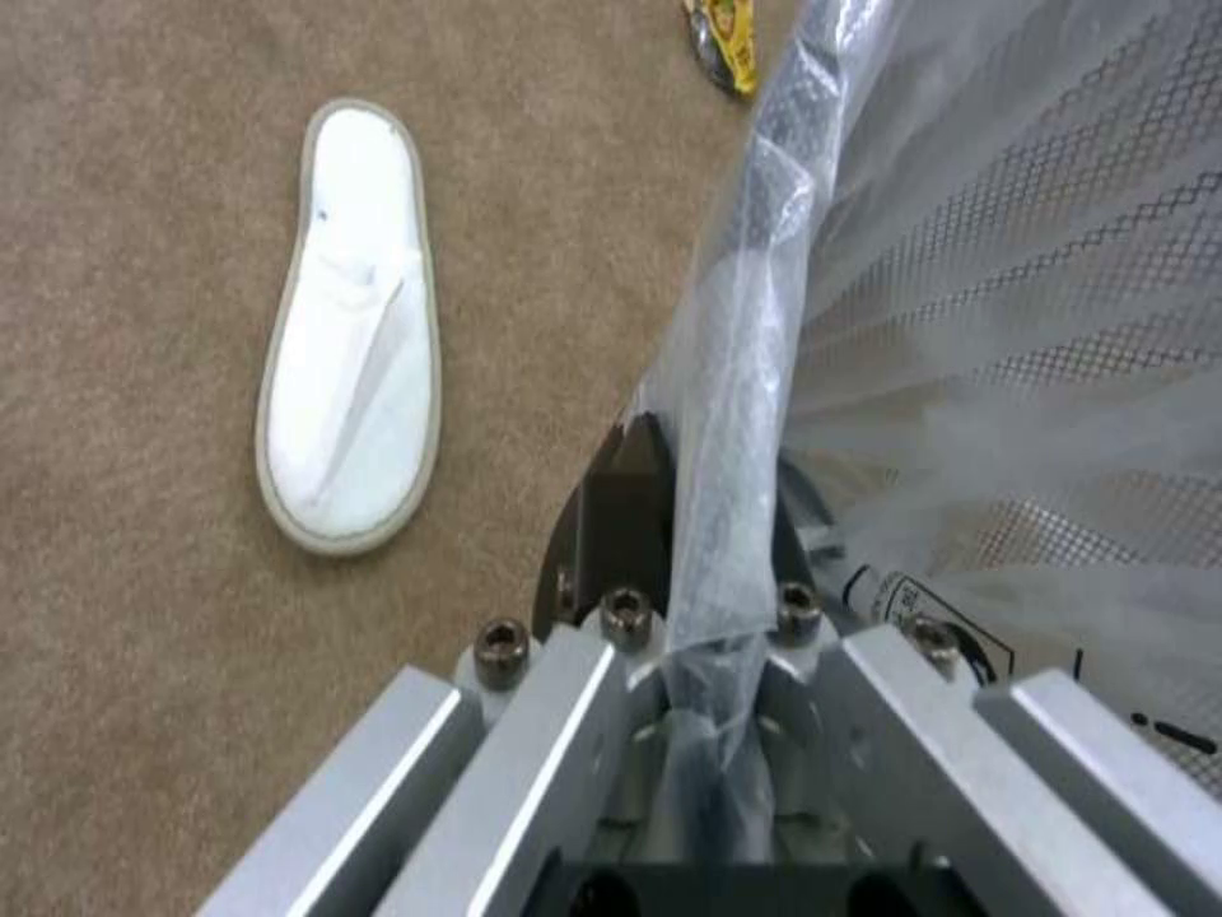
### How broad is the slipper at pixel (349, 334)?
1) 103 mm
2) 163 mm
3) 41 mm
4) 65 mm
1) 103 mm

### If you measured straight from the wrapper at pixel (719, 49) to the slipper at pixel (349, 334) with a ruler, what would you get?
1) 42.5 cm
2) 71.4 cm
1) 42.5 cm

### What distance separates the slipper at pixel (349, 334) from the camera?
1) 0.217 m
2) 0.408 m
2) 0.408 m

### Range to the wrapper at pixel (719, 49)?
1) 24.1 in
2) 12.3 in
1) 24.1 in

